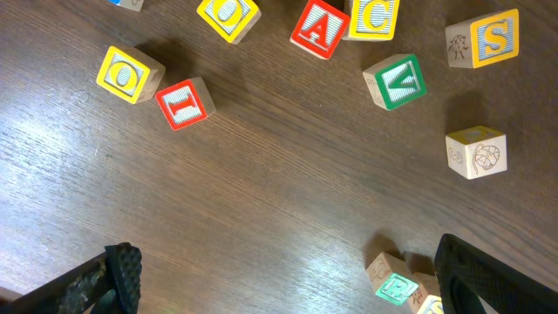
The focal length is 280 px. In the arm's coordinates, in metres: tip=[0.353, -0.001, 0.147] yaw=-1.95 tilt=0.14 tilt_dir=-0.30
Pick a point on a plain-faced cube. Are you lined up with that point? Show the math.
Plain-faced cube: pixel (475, 153)
Spot straight below the gripper: (280, 139)
Error right in the picture ≈ 0.150 m
Error up in the picture ≈ -0.001 m
Picture right, in the arm's axes = (cos(yaw), sin(yaw)) = (cos(-1.95), sin(-1.95)) = (-0.370, -0.929)
Picture up, in the arm's axes = (-sin(yaw), cos(yaw)) = (0.929, -0.370)
Move = error right × picture right + error up × picture up = 0.150 × (-0.370, -0.929) + (-0.001) × (0.929, -0.370) = (-0.056, -0.139) m
New position = tip + move = (0.353, -0.001) + (-0.056, -0.139) = (0.297, -0.140) m
Distance to move = √((-0.056)² + (-0.139)²) = 0.150 m
Lined up (within 0.02 m)? 0.150 ≥ 0.02, so no
